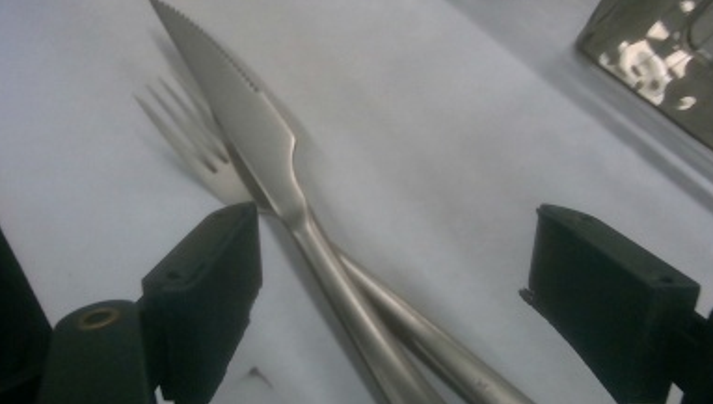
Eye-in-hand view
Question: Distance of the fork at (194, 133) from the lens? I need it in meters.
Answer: 0.170 m.

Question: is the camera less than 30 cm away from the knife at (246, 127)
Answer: Yep.

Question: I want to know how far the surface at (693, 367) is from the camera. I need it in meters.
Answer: 0.063 m.

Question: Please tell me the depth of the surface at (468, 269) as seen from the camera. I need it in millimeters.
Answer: 149 mm.

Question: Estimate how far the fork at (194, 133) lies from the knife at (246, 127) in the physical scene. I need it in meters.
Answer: 0.030 m.

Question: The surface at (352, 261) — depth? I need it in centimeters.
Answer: 14.8 cm.

